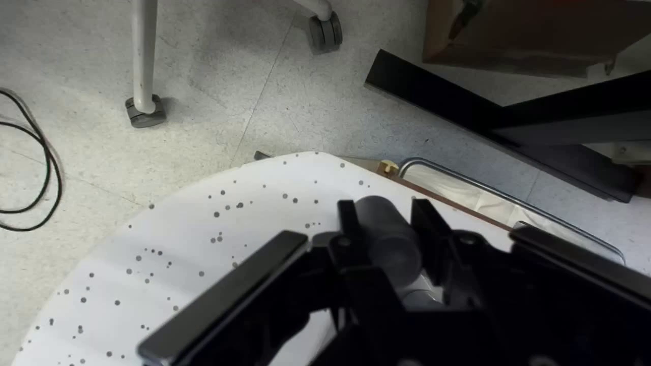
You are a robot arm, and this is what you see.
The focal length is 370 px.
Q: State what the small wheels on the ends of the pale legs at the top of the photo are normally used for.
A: Rolling furniture across the floor
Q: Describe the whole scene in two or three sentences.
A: A black gripper is seen from above, over a white surface with grey spots and a curved edge. Beyond the edge is a pale floor with wheeled legs, a black cable on the left and a black beam-like base on the right. A bent metal rod and some pale material are also visible beside the surface.
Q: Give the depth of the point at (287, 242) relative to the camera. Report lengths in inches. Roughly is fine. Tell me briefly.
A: Roughly 5 inches from the viewpoint.
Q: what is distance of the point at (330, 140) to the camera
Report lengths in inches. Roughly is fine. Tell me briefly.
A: I'd estimate 31 inches.
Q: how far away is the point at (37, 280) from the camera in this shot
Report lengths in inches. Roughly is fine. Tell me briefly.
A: The point at (37, 280) sits about 31 inches away.
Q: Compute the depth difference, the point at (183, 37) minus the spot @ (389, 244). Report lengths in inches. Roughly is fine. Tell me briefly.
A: Roughly 24 inches.
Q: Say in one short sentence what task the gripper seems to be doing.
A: The gripper seems to be holding or grasping a dark, rounded object over the spotted white surface.
